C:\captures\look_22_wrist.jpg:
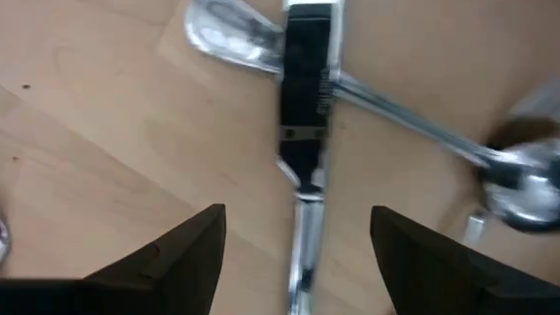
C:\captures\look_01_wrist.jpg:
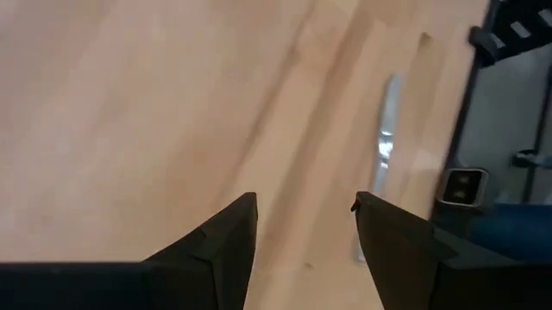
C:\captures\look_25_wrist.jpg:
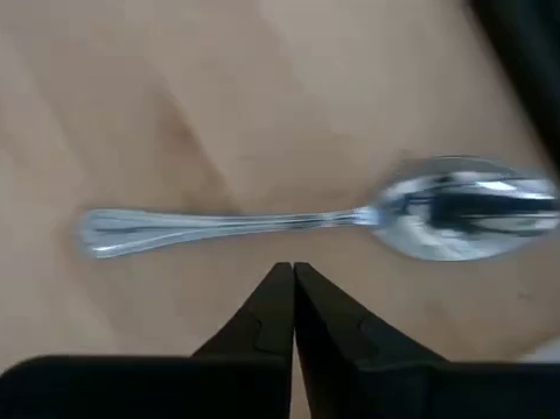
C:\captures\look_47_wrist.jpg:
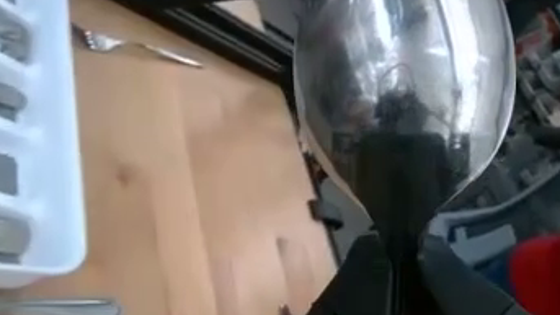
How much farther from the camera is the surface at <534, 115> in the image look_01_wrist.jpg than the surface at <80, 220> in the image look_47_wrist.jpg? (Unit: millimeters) 1549 mm
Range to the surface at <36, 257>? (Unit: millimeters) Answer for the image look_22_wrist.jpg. ~150 mm
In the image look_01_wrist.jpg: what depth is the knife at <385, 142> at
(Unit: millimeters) ~312 mm
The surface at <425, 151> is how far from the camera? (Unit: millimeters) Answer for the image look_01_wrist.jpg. ~335 mm
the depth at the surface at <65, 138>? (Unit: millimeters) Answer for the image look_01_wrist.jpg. ~199 mm
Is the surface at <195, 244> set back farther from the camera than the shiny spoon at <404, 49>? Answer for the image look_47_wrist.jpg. yes
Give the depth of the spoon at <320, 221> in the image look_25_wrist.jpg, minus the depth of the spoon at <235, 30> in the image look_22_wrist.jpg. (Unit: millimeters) 44 mm
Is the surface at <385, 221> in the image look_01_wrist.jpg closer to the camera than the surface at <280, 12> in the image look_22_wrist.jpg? yes
